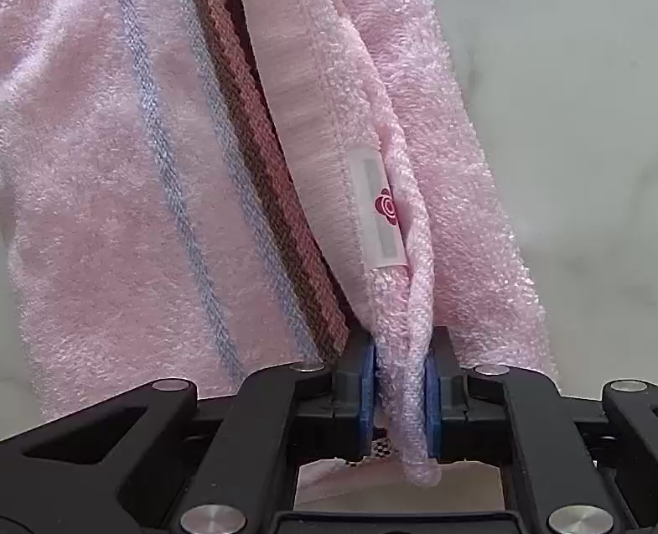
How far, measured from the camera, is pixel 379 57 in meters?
0.143

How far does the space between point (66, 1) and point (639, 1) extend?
0.175 metres

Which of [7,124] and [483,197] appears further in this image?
[7,124]

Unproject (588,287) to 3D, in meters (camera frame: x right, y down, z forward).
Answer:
(0.070, 0.007, 0.161)

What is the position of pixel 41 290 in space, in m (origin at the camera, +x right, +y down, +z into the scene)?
(-0.084, 0.009, 0.170)

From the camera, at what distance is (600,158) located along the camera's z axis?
6.28 inches

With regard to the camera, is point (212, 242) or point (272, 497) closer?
point (272, 497)

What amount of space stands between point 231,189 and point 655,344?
12.0 cm

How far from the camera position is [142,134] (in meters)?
0.162

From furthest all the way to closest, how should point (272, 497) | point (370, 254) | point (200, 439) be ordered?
point (370, 254)
point (200, 439)
point (272, 497)

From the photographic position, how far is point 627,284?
0.157 m

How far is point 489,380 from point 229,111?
3.74 inches

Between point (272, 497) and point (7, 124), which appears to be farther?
point (7, 124)

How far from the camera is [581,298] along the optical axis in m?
0.161

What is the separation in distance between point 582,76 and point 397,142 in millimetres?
66

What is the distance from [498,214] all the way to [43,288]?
0.418 feet

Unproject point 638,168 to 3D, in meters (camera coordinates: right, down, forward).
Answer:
(0.085, -0.026, 0.156)

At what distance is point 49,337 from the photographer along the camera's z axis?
17.0cm

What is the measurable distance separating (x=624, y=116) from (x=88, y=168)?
15.1 cm

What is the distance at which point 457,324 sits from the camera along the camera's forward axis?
0.138m

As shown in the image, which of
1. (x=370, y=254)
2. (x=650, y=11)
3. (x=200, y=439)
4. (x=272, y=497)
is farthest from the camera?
(x=650, y=11)

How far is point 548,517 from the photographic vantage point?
0.187 ft

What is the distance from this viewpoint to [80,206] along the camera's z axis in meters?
0.166
